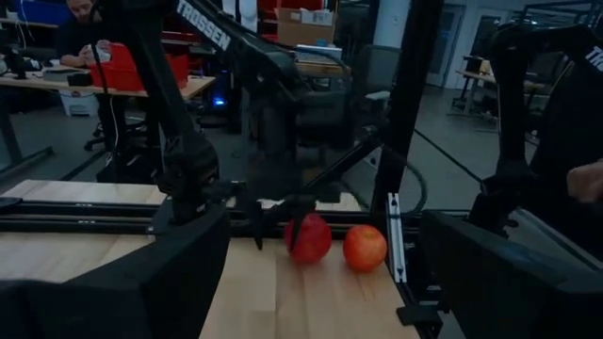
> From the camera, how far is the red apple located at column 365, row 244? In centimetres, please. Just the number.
49.9
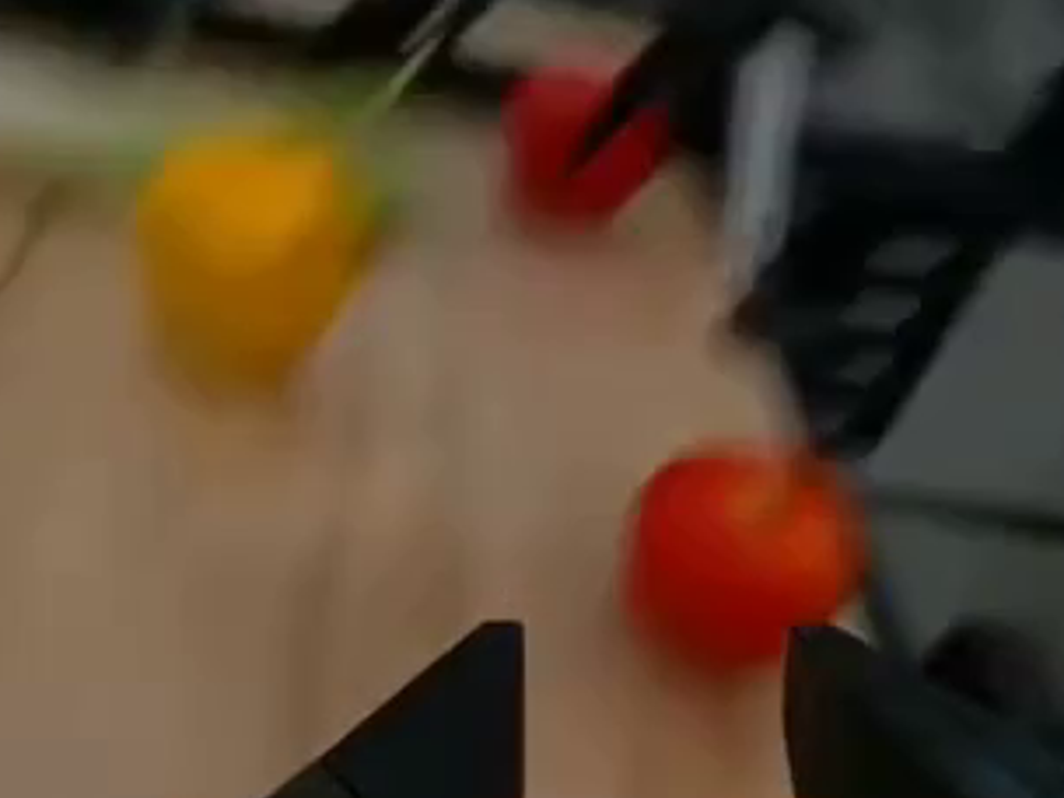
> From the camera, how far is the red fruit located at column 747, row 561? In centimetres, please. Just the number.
35.9
